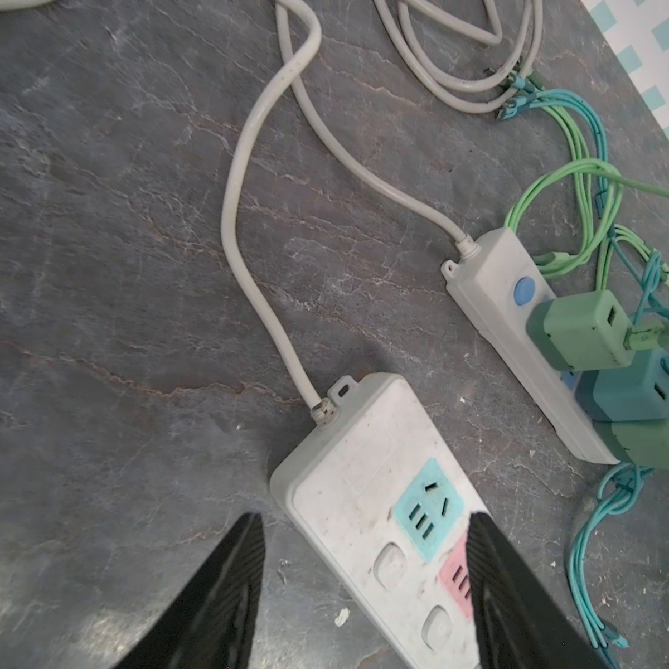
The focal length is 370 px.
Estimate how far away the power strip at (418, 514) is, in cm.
18.3
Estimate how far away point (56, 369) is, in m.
0.144
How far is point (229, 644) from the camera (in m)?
0.078
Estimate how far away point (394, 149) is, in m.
0.242
